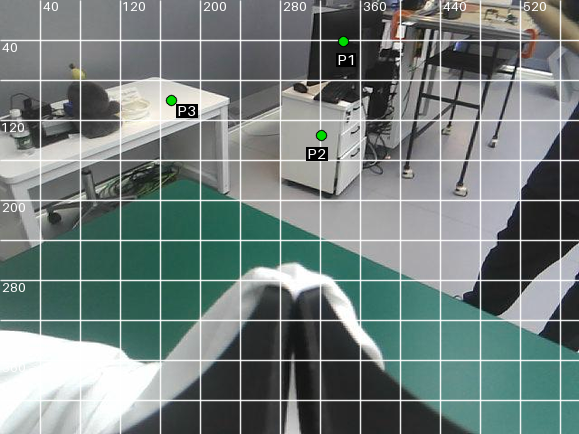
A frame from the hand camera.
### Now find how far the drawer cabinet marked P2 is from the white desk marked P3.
83 cm

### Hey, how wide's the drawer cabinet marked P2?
54 cm

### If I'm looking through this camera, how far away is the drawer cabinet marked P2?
250 cm

